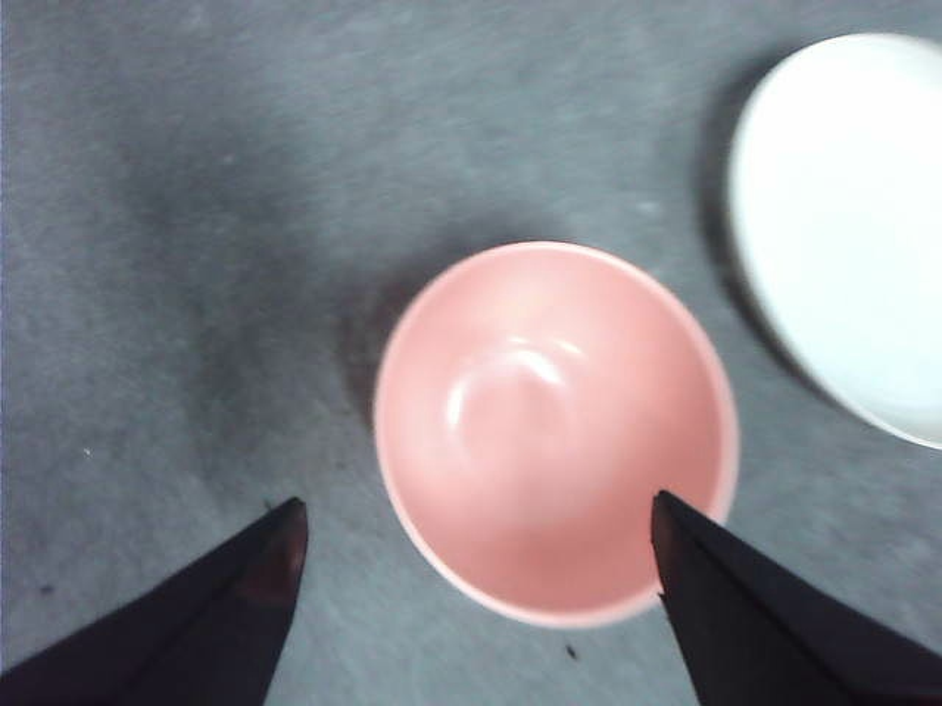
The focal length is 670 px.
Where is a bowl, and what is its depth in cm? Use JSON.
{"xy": [554, 390], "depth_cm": 26.9}
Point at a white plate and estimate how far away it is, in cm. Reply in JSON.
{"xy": [835, 161], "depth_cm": 33.0}
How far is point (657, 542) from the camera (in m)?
0.119
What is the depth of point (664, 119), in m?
0.319
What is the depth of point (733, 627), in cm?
9.0
